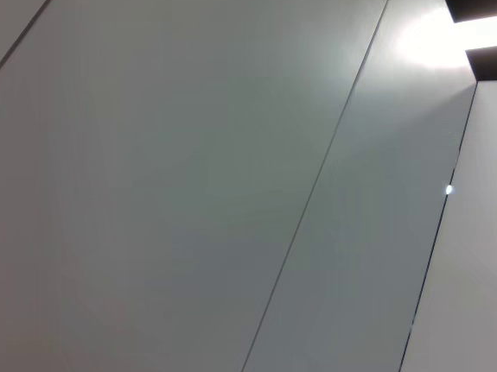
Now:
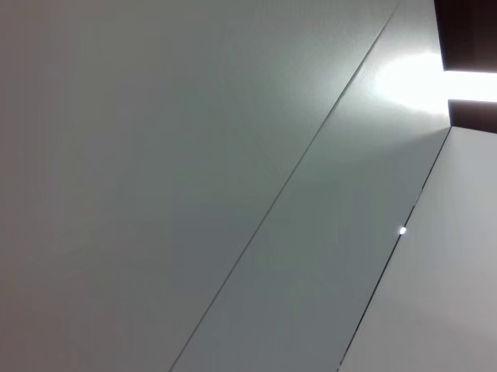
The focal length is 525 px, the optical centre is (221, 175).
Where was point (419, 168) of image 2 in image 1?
[453, 128]
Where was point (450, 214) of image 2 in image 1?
[492, 166]
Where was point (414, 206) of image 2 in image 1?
[455, 165]
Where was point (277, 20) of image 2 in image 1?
[280, 22]
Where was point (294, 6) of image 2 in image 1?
[294, 5]
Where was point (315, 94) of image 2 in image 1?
[332, 80]
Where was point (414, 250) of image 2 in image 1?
[463, 208]
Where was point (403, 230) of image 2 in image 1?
[449, 188]
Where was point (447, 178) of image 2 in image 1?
[483, 131]
